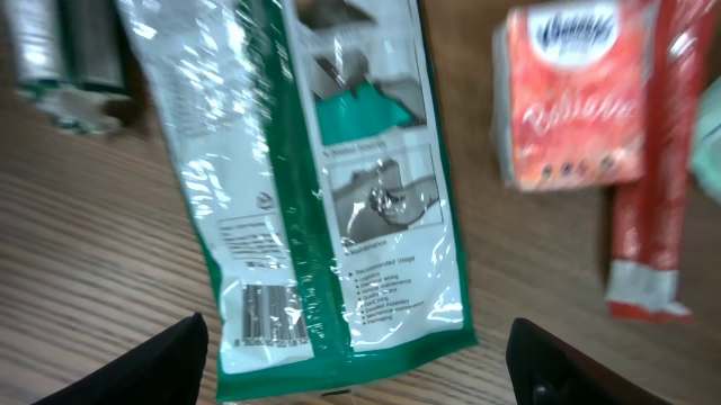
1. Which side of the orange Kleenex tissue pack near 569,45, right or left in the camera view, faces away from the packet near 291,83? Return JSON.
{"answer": "right"}
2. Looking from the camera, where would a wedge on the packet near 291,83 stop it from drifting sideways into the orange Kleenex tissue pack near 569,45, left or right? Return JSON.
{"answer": "right"}
